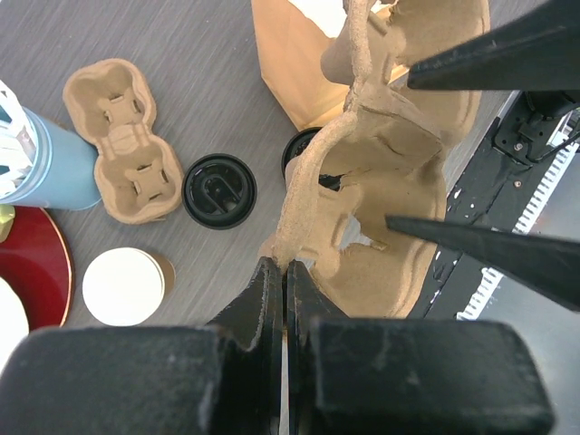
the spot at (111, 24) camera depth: 0.515 metres
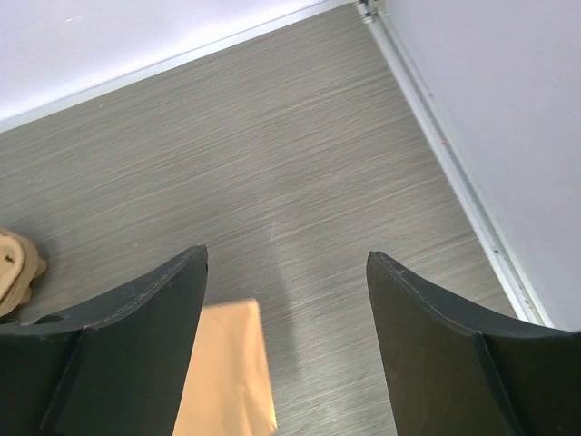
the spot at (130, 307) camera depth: 0.085 metres
